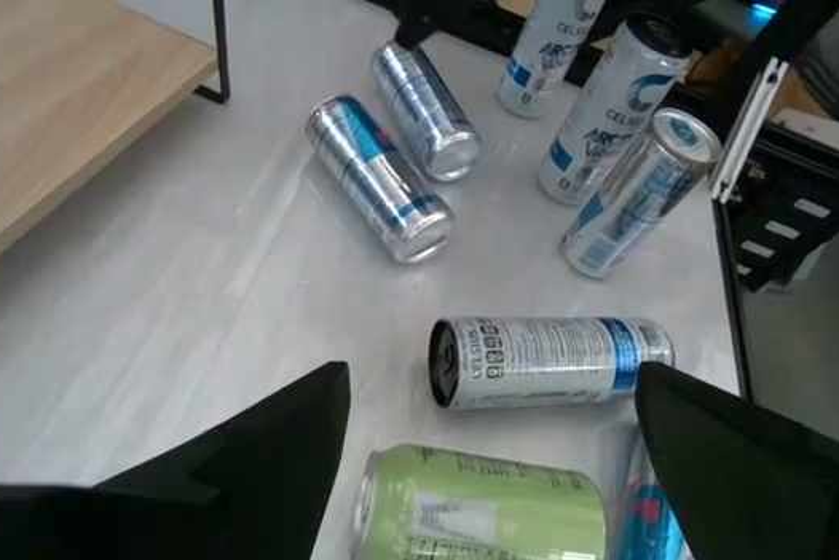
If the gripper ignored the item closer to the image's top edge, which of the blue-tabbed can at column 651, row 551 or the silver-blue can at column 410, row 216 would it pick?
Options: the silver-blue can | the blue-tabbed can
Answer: the blue-tabbed can
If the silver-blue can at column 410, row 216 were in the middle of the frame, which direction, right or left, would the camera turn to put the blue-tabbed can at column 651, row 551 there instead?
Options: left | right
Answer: right
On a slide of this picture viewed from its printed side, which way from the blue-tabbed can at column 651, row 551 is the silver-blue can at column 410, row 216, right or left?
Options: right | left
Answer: left
